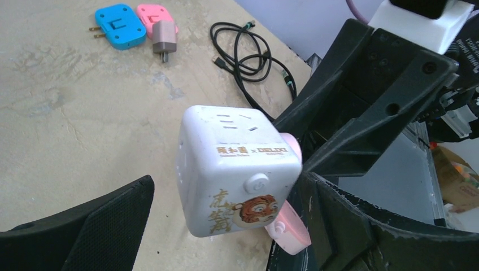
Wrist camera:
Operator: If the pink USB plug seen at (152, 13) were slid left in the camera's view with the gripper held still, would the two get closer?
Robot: no
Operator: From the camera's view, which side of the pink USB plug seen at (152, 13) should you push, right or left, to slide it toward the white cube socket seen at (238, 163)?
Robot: left
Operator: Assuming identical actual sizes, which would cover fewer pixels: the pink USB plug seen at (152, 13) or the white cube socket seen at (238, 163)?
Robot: the pink USB plug
